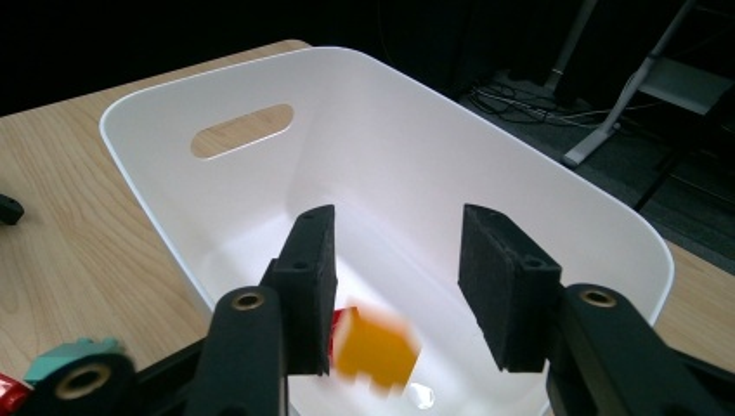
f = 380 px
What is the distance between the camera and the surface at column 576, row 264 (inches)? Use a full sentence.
From the viewpoint of this photo, the surface at column 576, row 264 is 8.4 inches away.

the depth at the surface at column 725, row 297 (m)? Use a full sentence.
The z-distance from the camera to the surface at column 725, row 297 is 0.345 meters.

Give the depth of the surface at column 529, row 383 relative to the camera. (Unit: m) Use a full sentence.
The distance from the camera to the surface at column 529, row 383 is 0.262 meters.

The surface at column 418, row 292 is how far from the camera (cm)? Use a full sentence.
The surface at column 418, row 292 has a depth from the camera of 30.9 centimeters.

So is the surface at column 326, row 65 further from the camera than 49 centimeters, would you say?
no

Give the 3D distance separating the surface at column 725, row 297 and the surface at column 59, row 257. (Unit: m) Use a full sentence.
The real-world distance between the surface at column 725, row 297 and the surface at column 59, row 257 is approximately 0.579 meters.

